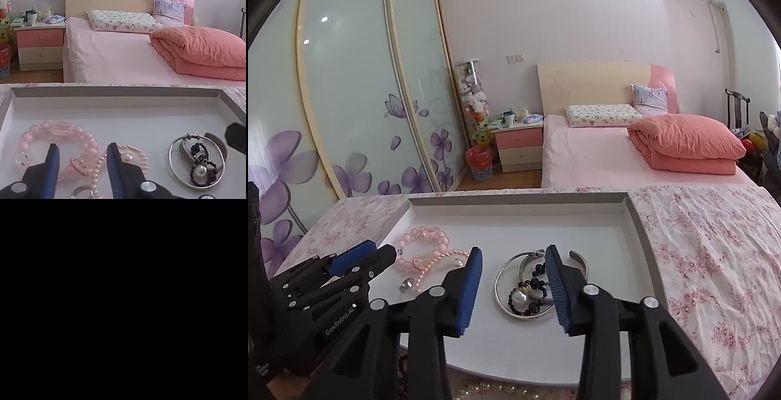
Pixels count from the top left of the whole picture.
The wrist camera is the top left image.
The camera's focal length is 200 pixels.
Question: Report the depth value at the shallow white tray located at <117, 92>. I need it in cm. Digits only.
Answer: 26.5

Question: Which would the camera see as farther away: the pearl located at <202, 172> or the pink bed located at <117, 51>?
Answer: pink bed

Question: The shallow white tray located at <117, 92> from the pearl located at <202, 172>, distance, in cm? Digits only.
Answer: 14.6

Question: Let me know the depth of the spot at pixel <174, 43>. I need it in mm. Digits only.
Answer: 1219

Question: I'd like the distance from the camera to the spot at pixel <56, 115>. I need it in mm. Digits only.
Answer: 237

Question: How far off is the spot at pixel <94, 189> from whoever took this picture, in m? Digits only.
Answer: 0.167

